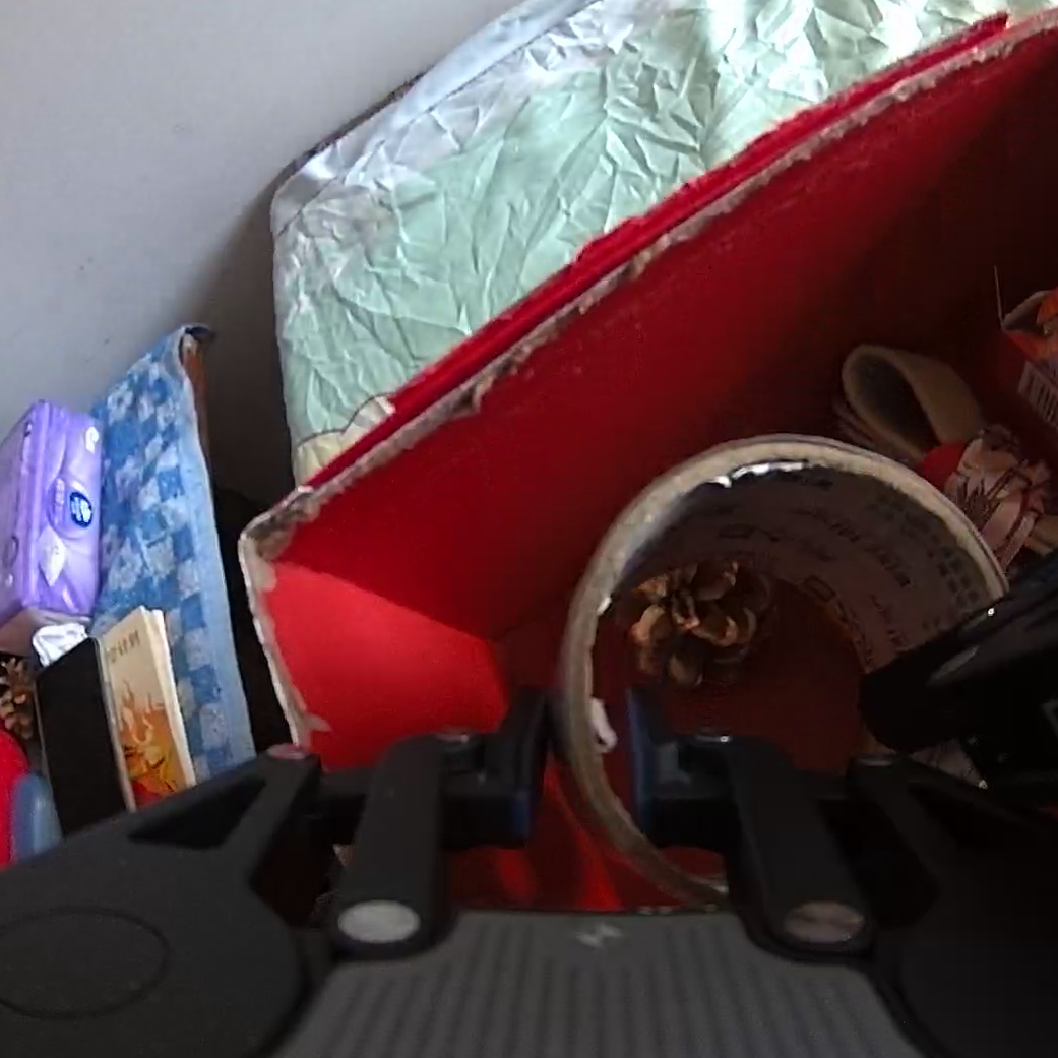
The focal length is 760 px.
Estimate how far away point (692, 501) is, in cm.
12.6
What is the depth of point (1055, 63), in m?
0.153
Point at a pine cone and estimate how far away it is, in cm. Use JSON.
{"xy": [697, 619], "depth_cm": 21.6}
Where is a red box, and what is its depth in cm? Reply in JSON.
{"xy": [410, 586], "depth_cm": 21.9}
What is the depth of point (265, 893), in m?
0.065
